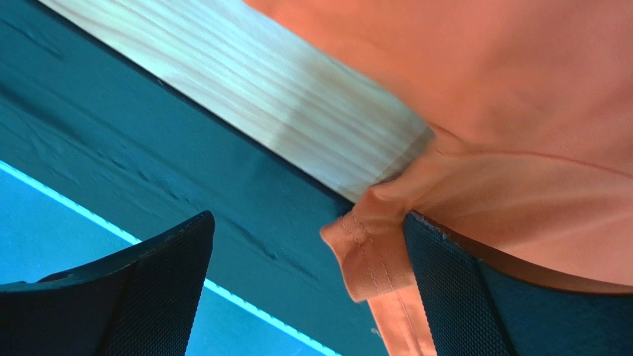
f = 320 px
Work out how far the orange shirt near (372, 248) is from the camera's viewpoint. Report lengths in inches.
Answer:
approximately 6.1 inches
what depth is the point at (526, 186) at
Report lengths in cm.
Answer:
approximately 12.4 centimeters
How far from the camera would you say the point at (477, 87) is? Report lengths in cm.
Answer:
approximately 10.9 centimeters
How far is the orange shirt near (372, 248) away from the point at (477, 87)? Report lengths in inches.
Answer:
approximately 3.3 inches
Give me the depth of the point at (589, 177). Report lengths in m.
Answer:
approximately 0.115 meters
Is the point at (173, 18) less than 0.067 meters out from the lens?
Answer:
no
